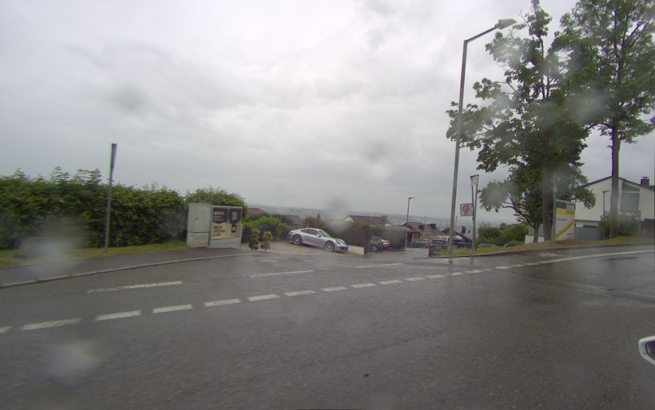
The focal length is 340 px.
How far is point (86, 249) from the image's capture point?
906 centimetres

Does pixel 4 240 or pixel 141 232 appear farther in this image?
pixel 141 232

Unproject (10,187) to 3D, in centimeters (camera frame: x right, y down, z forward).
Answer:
(-971, -58, 1019)

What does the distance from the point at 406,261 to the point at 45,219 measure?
1094cm

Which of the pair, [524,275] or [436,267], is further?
[436,267]

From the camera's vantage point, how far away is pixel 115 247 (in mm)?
9708

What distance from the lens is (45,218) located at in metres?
10.4

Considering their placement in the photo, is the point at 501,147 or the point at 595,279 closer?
the point at 595,279

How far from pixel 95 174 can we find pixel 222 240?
4.79 m

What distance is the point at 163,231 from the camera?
1280cm

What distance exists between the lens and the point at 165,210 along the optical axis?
1259 cm

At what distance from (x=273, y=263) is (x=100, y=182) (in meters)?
7.09

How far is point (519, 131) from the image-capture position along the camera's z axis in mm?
15733

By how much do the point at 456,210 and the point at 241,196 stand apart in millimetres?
11862

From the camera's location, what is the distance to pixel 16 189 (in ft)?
33.4

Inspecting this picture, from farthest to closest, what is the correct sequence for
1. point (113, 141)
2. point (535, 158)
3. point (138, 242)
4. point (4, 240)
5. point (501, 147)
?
point (535, 158) > point (501, 147) > point (138, 242) > point (4, 240) > point (113, 141)

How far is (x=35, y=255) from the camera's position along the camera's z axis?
8058 mm

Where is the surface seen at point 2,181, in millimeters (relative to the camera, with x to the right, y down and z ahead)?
(-9928, -763, 10178)

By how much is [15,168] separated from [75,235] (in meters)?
2.76

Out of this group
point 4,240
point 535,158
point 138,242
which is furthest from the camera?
point 535,158

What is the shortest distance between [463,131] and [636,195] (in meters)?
34.6

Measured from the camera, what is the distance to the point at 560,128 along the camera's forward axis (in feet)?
53.7

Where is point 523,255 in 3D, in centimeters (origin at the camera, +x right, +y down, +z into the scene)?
(641, 152, 1113)
